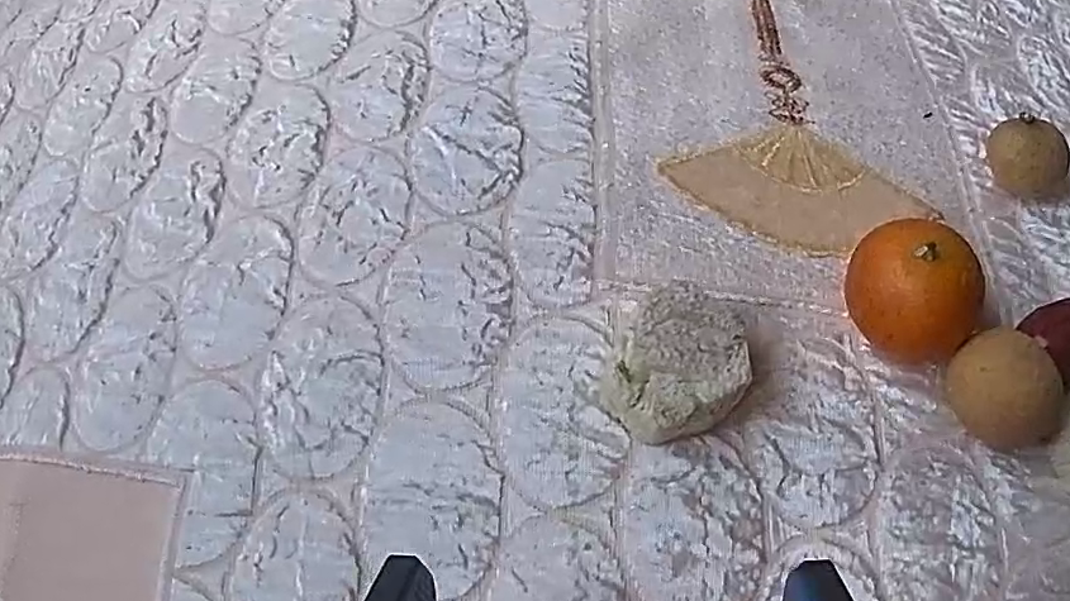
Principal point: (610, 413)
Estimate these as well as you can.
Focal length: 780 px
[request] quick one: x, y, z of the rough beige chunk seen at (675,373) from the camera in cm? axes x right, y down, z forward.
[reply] (1.4, -0.4, 15.6)
